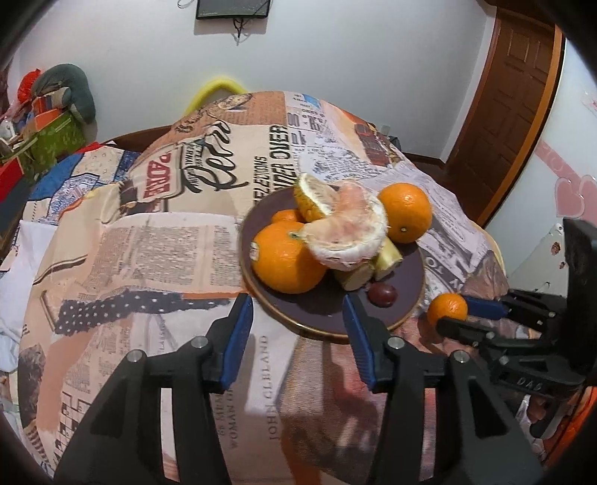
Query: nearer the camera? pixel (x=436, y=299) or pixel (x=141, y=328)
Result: Pixel (x=141, y=328)
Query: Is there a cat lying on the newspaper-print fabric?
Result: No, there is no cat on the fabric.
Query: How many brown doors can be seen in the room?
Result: There is one brown door.
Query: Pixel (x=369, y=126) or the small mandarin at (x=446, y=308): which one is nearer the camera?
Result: The small mandarin at (x=446, y=308)
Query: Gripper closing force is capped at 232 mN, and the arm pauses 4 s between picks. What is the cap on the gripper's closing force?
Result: 232 mN
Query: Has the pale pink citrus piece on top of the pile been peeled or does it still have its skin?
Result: It has been peeled, with bits of white pith still on it.
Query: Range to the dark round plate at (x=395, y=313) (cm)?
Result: About 18.4 cm
